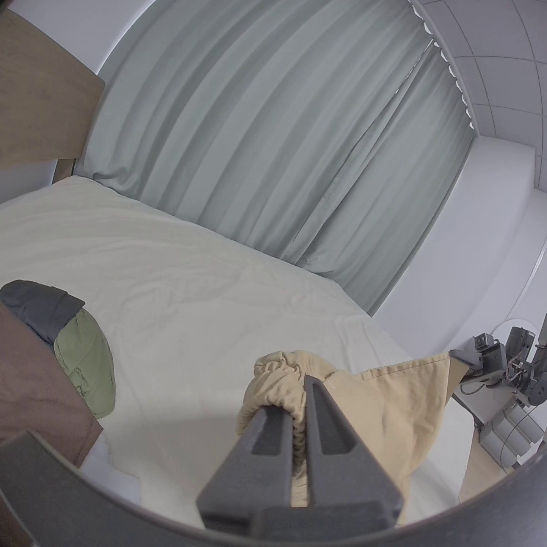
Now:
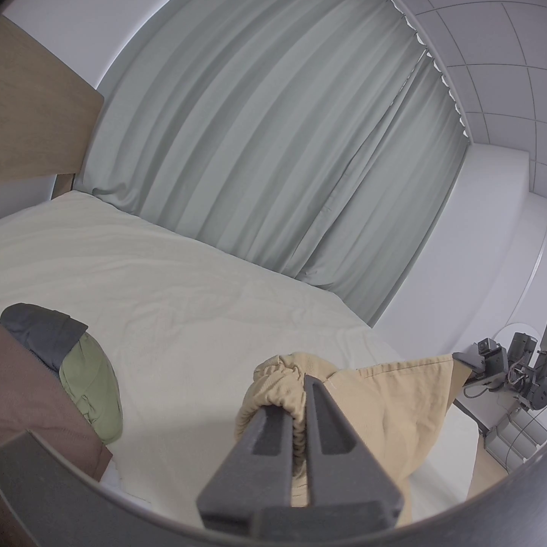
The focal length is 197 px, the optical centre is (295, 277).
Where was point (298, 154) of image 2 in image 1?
[300, 139]
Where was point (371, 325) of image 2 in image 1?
[371, 314]
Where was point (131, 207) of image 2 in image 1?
[131, 191]
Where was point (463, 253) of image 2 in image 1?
[465, 246]
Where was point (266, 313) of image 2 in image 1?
[265, 297]
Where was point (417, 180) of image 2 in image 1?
[421, 170]
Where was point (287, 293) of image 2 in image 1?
[287, 278]
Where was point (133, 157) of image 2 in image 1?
[134, 141]
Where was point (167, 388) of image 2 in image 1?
[162, 365]
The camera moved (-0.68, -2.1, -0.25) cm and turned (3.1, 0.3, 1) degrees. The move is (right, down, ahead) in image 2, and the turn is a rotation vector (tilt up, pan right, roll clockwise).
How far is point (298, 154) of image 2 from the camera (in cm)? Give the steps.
Same point in image 1: (300, 139)
Lens distortion: too large to triangulate
Depth ≈ 105.6 cm
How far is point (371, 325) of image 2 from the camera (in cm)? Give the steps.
Same point in image 1: (371, 314)
Lens distortion: small
With the camera's turn undone = (371, 314) rotated by (-3.1, -0.3, -1) degrees = (371, 324)
Disparity in y = 324 - 325 = -1 px, too small to triangulate
Depth ≈ 212.6 cm
